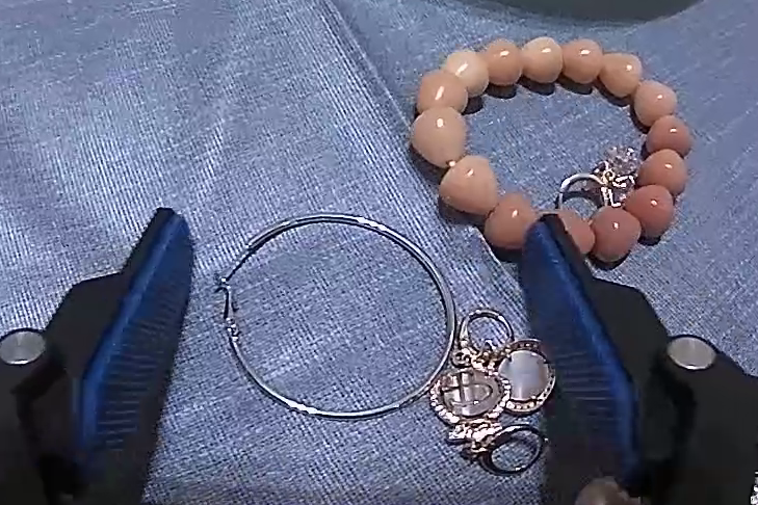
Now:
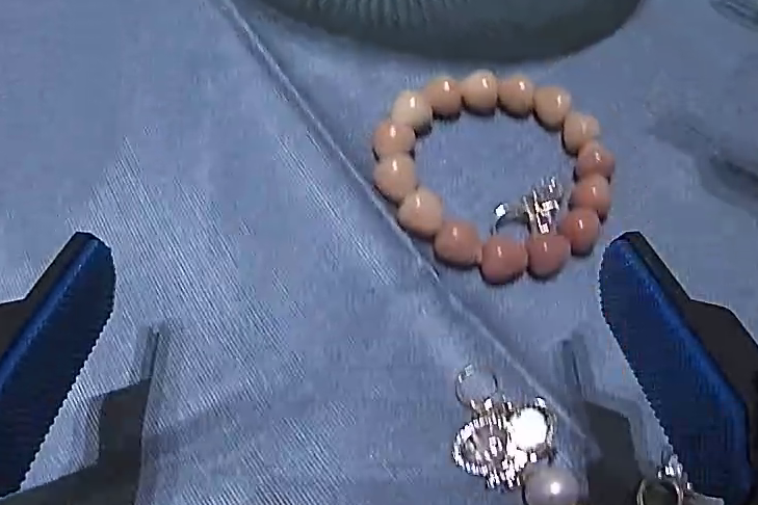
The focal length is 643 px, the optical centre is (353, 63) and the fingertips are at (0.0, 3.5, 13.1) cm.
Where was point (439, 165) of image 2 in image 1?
[495, 124]
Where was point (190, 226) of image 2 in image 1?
[197, 160]
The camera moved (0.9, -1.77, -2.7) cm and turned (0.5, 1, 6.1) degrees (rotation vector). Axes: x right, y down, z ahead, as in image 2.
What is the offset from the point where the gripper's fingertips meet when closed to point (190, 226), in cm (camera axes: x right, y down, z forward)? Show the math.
Same point in image 1: (197, 160)
Lens distortion: too large to triangulate
Depth by eye ≈ 15.8 cm
Right of the camera ≈ -4.2 cm
Down from the camera ≈ 4.2 cm
Offset = (right, down, depth) - fingertips = (-4.2, 4.2, 15.8) - (0.0, 3.5, 13.1) = (-4.2, 0.7, 2.7) cm
If I closed now, would that point be between the fingertips? no
